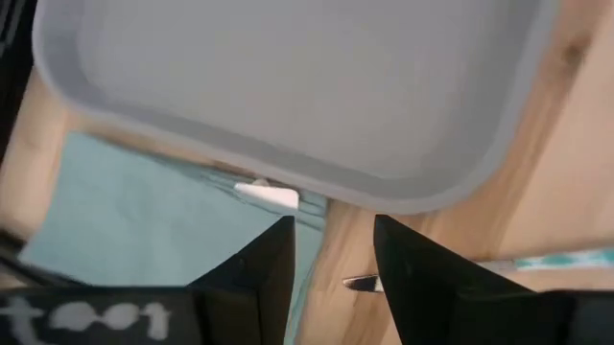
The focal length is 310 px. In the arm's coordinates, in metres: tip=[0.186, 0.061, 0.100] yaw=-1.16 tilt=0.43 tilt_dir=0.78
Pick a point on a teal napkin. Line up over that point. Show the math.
Teal napkin: at (150, 219)
Where the gripper would land: (350, 210)
Error right in the picture ≈ -0.155 m
Error up in the picture ≈ -0.008 m
Picture right, in the arm's axes = (cos(yaw), sin(yaw)) = (cos(-1.16), sin(-1.16)) = (0.399, -0.917)
Picture up, in the arm's axes = (-sin(yaw), cos(yaw)) = (0.917, 0.399)
Move = error right × picture right + error up × picture up = -0.155 × (0.399, -0.917) + (-0.008) × (0.917, 0.399) = (-0.069, 0.139) m
New position = tip + move = (0.186, 0.061) + (-0.069, 0.139) = (0.117, 0.200) m
Length of the move = √((-0.069)² + 0.139²) = 0.155 m
Lined up before the move (within 0.02 m)? 0.155 ≥ 0.02, so no
